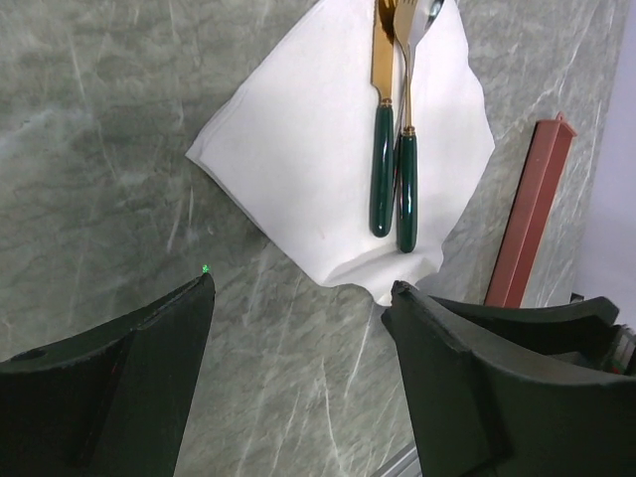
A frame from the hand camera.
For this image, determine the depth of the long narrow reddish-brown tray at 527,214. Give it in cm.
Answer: The camera is 38.6 cm from the long narrow reddish-brown tray at 527,214.
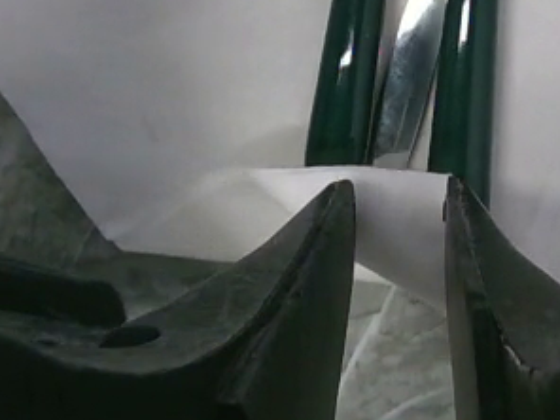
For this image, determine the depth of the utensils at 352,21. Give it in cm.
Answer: The camera is 16.9 cm from the utensils at 352,21.
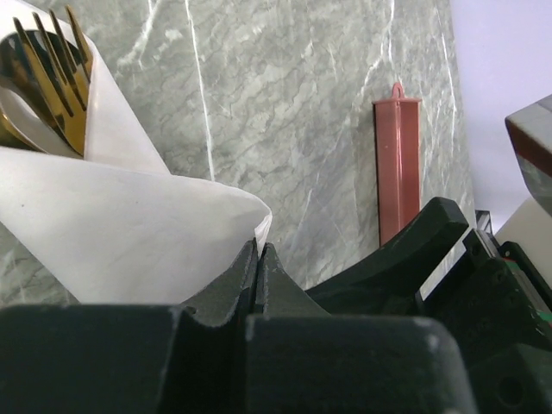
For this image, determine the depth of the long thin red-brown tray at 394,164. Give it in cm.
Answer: The camera is 29.8 cm from the long thin red-brown tray at 394,164.
